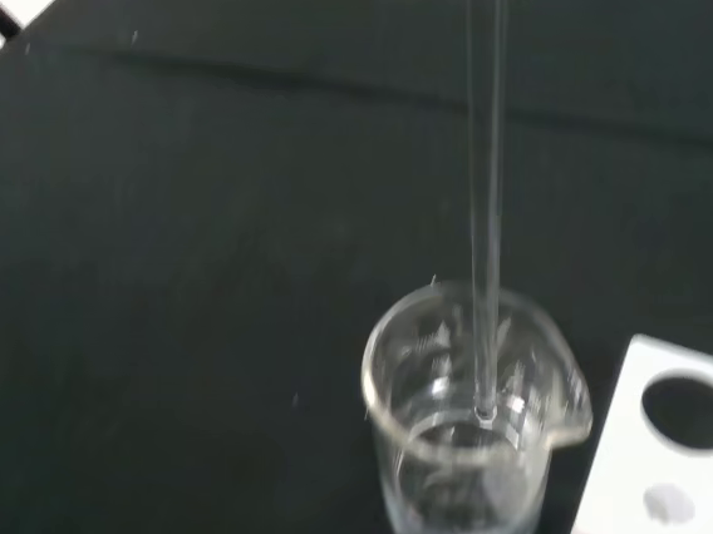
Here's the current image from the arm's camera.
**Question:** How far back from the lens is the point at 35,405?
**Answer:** Roughly 14.7 in from the viewpoint.

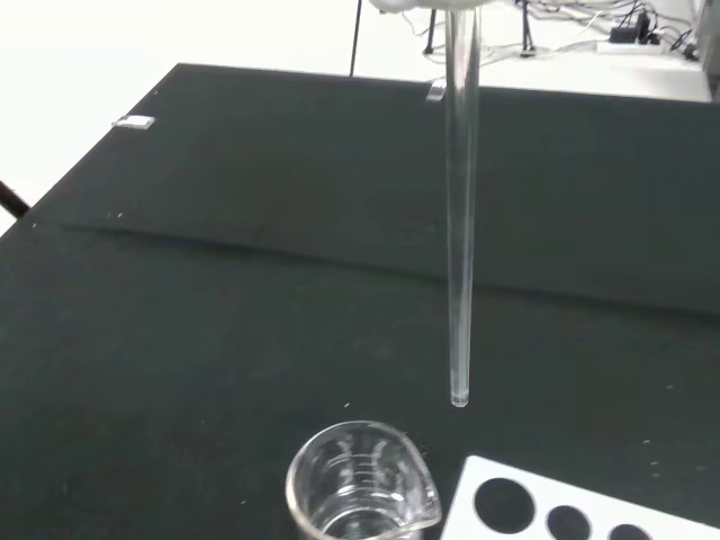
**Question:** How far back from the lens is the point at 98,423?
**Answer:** Roughly 19.2 in from the viewpoint.

